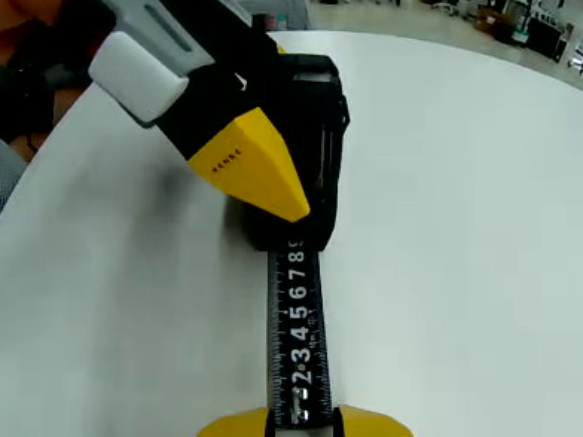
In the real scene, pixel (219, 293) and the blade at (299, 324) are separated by 5 centimeters, point to point.
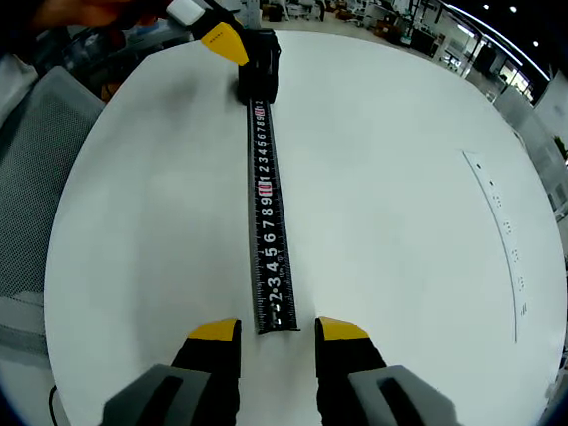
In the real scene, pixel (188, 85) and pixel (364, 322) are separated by 35 centimeters, point to point.
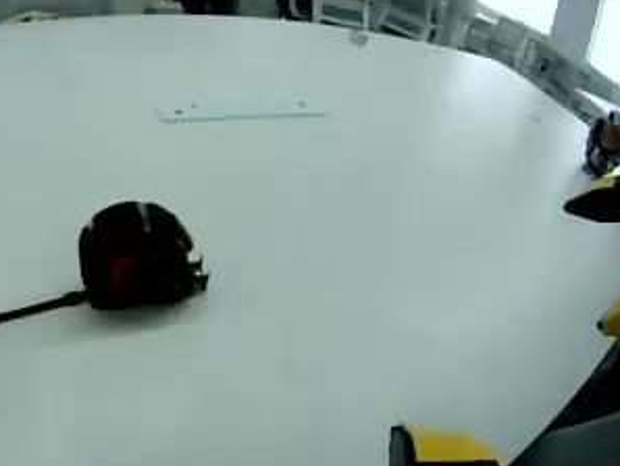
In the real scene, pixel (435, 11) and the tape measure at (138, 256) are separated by 399 centimeters, point to point.
